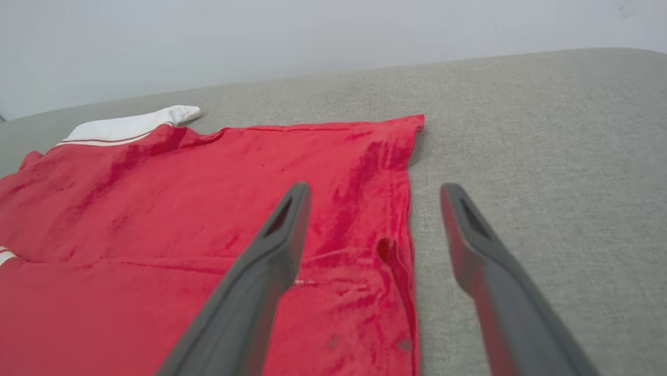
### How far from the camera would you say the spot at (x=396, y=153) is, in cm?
Roughly 24.7 centimeters.

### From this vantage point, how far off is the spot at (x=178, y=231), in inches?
Roughly 10.1 inches.

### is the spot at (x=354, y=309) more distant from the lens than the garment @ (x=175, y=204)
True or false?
False.

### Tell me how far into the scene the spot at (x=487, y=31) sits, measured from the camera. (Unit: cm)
Roughly 53.3 centimeters.

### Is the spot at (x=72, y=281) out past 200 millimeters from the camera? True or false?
True.

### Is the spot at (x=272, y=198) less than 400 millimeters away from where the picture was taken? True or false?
True.

